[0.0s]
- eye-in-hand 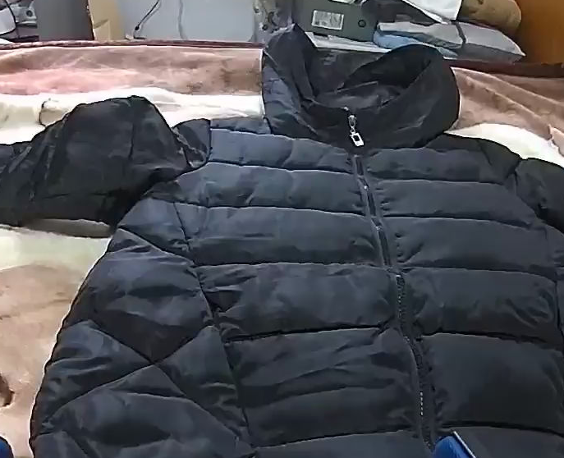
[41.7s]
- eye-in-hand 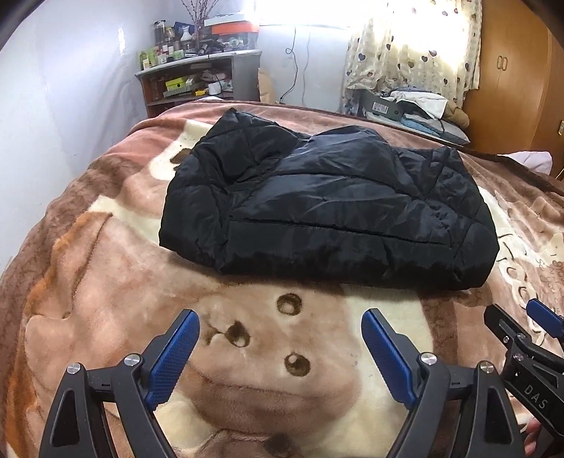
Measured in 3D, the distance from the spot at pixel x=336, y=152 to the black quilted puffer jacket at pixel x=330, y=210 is 98mm.
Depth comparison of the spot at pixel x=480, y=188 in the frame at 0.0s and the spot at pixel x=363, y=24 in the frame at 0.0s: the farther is the spot at pixel x=363, y=24 in the frame at 0.0s.
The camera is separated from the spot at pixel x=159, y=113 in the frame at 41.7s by 1320mm.
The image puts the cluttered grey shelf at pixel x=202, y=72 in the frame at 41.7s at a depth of 1233mm.
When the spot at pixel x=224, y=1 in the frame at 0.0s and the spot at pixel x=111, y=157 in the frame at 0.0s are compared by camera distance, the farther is the spot at pixel x=224, y=1 in the frame at 0.0s.
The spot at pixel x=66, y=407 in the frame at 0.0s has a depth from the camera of 278mm.
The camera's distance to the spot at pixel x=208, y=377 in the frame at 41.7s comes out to 210mm.
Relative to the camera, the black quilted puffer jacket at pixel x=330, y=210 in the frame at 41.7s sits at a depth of 260mm.
